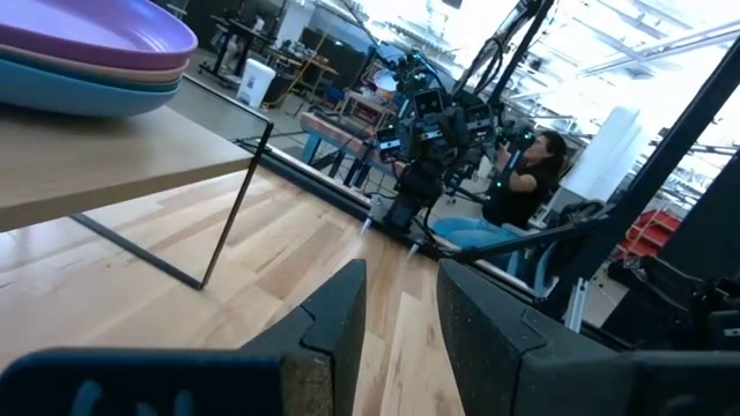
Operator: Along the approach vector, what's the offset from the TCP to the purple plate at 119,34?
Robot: 19.7 cm
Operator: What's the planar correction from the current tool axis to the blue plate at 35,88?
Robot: 16.9 cm left and 5.0 cm up
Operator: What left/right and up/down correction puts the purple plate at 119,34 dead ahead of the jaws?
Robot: 19.3 cm left and 8.4 cm up
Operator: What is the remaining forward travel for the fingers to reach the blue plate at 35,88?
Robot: 8.6 cm
